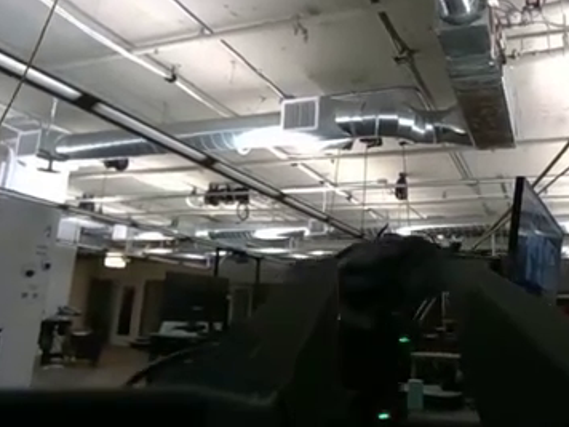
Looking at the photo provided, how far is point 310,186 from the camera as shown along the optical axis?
198.71 inches

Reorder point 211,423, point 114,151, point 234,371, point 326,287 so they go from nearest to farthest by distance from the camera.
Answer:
point 211,423
point 234,371
point 326,287
point 114,151

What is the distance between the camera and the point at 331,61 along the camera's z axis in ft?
10.22

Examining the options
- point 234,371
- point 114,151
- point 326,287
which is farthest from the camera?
point 114,151

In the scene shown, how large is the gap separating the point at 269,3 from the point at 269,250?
9.113ft

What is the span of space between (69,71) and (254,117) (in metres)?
1.23

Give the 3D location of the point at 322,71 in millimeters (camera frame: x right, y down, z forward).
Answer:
(244, -901, 3239)

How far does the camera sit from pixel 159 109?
12.861ft

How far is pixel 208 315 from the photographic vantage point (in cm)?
473.7

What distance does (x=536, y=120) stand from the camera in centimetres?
339.5

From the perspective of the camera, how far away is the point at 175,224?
5.23 metres

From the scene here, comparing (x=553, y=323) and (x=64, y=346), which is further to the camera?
(x=64, y=346)

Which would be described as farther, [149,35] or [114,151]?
[114,151]

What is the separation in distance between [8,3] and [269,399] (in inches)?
132.96

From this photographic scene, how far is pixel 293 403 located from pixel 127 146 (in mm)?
4195

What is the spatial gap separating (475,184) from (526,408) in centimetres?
498.8

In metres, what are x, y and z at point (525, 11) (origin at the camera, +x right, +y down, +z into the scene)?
(1.203, -1.010, 2.414)

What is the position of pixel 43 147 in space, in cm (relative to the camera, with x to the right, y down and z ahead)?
(-189.2, -52.8, 436.0)

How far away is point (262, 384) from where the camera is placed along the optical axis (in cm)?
6.0

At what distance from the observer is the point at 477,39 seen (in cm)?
225.0

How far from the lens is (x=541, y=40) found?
2.61 metres

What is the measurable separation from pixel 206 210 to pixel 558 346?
521.3 centimetres

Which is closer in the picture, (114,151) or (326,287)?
(326,287)
